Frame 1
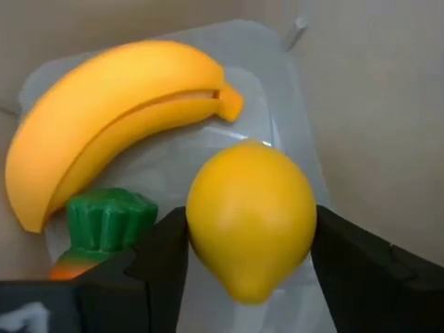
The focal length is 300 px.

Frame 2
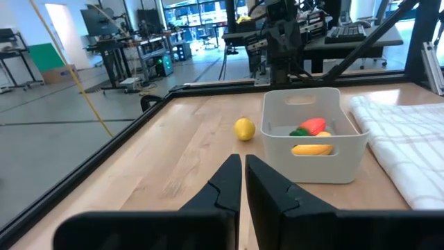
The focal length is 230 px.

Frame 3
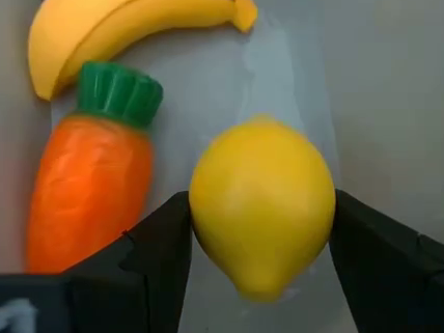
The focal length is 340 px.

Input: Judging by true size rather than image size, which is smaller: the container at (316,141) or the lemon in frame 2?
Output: The lemon
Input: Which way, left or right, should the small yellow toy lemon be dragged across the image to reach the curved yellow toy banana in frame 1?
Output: Left
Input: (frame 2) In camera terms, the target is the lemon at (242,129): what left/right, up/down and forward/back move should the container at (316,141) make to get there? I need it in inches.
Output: 3.1 inches left, then 0.6 inches up, then 5.9 inches forward
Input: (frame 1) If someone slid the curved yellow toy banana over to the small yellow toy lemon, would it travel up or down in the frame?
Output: Down
